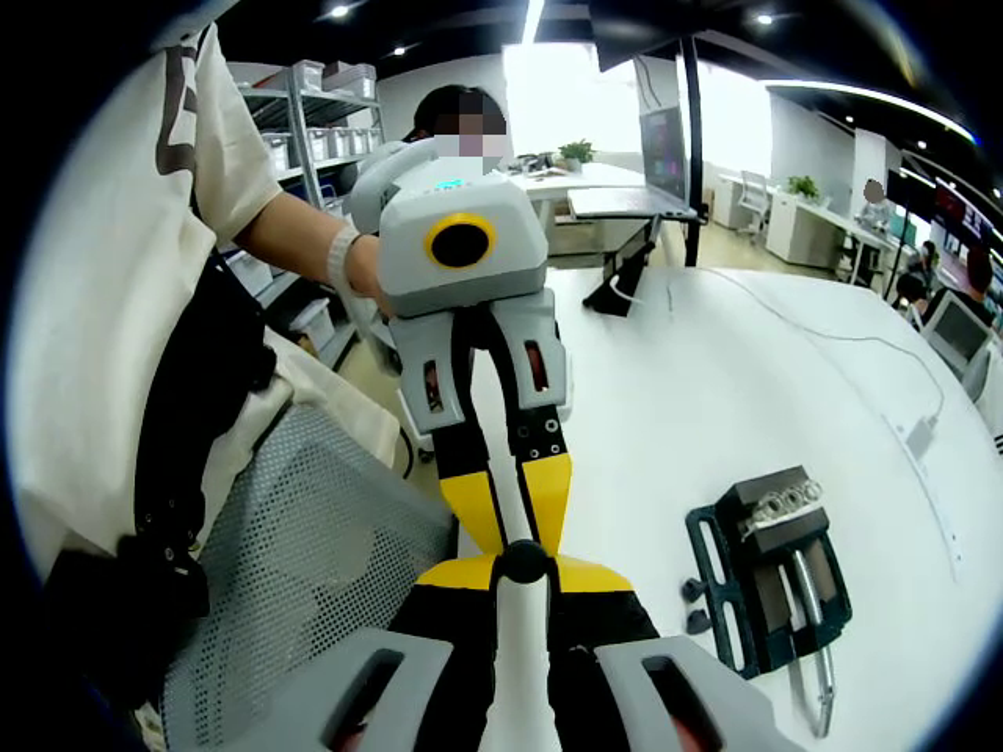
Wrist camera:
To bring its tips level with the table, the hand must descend 11.4 cm.
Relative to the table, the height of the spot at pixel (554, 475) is 12.9 cm.
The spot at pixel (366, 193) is 24.0 cm above the table.
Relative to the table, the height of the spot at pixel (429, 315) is 17.4 cm.
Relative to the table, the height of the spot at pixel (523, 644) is 0.0 cm.
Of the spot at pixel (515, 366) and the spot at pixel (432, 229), the spot at pixel (432, 229) is higher.
